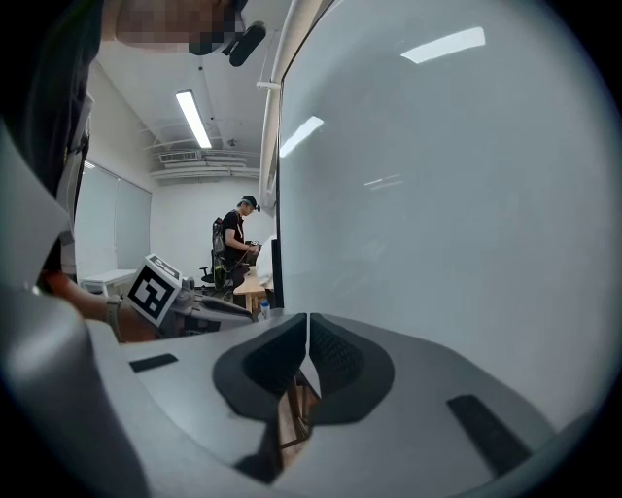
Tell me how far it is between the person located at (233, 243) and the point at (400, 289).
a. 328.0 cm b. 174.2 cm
b
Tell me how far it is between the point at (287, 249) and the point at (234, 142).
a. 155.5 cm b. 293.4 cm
b
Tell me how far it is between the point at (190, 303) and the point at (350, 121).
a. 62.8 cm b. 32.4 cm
b
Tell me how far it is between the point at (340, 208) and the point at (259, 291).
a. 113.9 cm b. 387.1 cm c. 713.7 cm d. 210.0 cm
a
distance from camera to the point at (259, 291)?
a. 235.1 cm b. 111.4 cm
b
